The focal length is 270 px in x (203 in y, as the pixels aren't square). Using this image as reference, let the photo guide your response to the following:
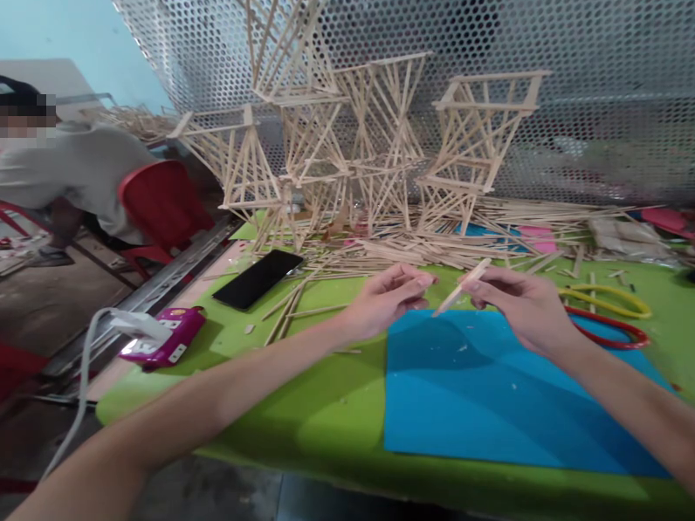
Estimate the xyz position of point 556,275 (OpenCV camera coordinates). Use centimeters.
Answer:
(34.0, 3.3, 43.1)

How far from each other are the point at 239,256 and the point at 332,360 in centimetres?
34.3

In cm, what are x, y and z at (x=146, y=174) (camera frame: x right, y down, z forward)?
(-83.7, -47.4, 120.9)

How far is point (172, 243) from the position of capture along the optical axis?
142.0 centimetres

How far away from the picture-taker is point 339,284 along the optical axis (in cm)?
46.2

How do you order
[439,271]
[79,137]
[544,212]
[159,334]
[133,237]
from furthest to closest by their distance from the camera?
[133,237]
[79,137]
[544,212]
[439,271]
[159,334]

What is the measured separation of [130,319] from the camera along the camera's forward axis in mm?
321

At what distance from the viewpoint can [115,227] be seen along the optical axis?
1.234 m

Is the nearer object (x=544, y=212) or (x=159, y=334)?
(x=159, y=334)

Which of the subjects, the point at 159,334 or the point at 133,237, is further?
the point at 133,237

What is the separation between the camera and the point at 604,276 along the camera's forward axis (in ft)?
1.388

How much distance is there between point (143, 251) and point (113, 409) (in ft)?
4.460

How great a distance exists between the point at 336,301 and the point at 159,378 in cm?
25.6

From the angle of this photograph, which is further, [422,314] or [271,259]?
[271,259]

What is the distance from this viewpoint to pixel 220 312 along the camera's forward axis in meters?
0.430

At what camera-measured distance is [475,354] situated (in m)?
0.325

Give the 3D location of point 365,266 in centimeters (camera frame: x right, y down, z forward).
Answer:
(3.5, 1.6, 48.7)

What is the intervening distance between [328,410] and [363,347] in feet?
0.323

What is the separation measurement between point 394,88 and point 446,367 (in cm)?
53.0

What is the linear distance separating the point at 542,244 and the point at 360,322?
1.390 ft

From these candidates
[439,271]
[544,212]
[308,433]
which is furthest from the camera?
[544,212]

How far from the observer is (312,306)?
16.57 inches

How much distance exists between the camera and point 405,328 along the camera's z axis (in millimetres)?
365
